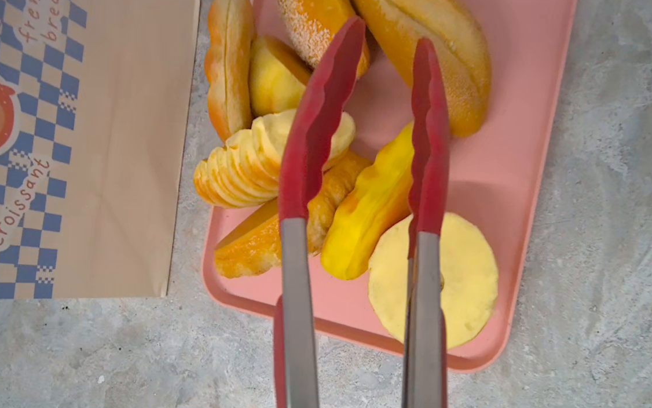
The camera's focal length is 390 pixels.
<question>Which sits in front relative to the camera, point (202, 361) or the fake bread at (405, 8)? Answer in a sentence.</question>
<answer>The fake bread at (405, 8) is closest.</answer>
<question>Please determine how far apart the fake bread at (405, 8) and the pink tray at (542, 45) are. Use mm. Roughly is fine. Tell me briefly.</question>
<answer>About 108 mm apart.</answer>
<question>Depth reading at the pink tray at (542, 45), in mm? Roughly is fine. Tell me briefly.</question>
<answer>Maybe 298 mm.</answer>
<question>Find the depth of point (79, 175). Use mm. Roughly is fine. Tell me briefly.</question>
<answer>About 299 mm from the camera.</answer>
